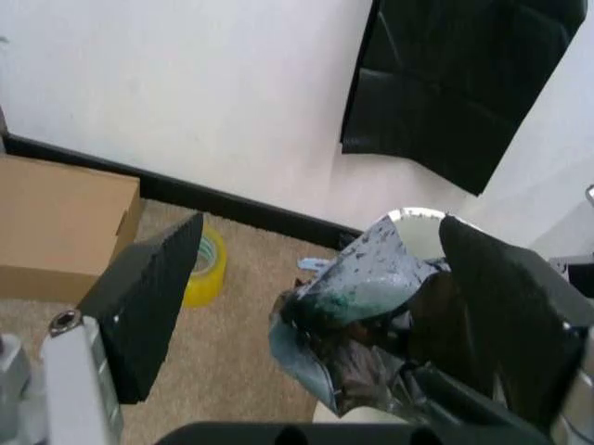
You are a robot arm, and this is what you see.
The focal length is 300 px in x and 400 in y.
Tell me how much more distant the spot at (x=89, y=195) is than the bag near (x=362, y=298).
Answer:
roughly 32.9 cm
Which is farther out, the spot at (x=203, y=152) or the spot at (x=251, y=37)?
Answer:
the spot at (x=203, y=152)
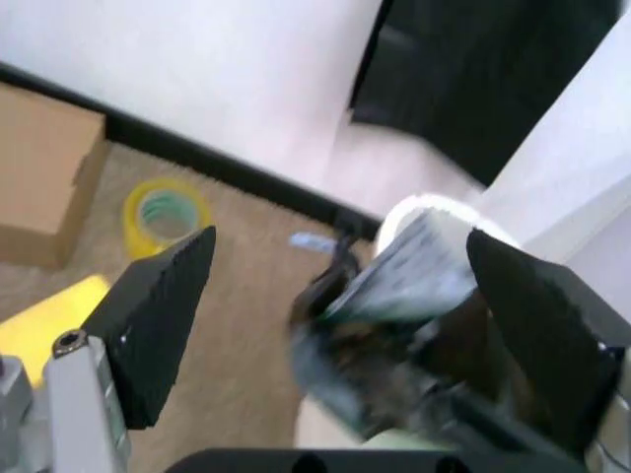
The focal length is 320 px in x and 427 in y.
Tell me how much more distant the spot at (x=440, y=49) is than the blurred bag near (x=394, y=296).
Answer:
roughly 28.9 cm
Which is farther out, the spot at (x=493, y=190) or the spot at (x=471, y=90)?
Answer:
the spot at (x=493, y=190)
